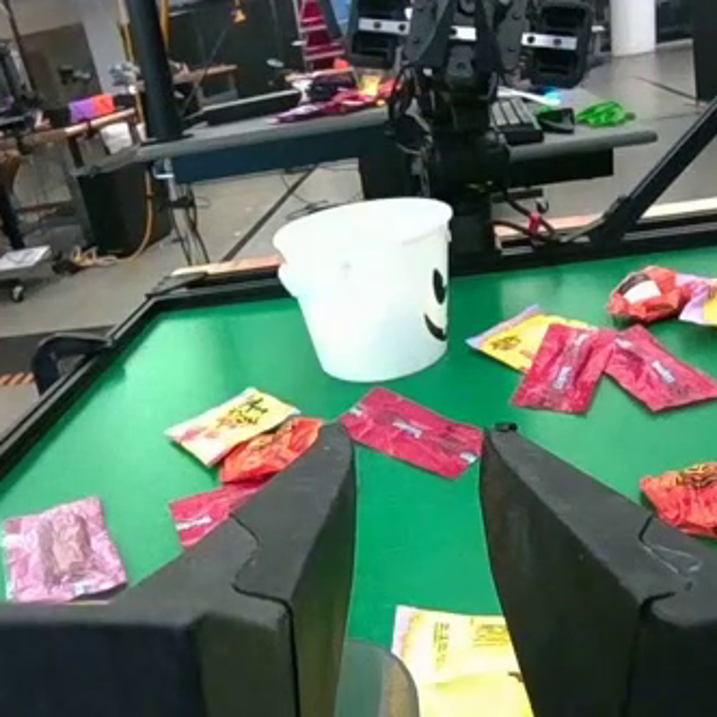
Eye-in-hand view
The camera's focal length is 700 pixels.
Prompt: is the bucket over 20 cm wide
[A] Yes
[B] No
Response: [B] No

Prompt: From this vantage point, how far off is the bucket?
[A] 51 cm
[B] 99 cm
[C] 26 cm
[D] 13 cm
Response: [A] 51 cm

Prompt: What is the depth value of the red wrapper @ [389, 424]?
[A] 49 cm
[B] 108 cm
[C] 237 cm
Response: [A] 49 cm

